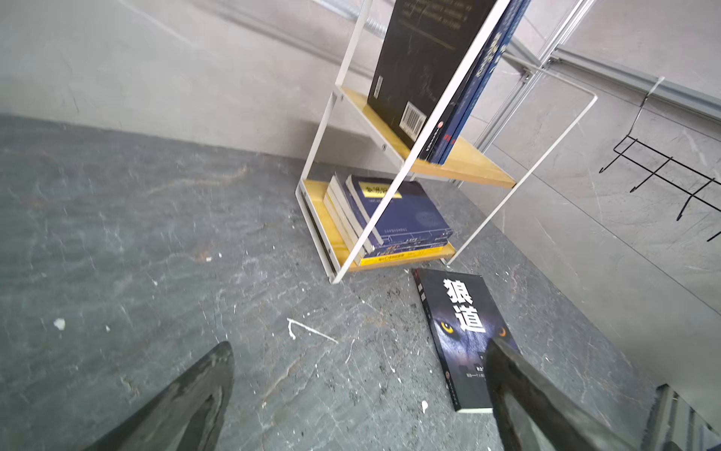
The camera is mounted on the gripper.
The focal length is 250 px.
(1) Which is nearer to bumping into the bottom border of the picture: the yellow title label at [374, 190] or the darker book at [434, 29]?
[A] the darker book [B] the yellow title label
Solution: [B] the yellow title label
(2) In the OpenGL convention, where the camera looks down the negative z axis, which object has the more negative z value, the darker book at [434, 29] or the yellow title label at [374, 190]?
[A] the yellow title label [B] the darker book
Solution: [A] the yellow title label
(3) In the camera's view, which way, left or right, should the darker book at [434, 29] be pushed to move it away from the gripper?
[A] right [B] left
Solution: [A] right
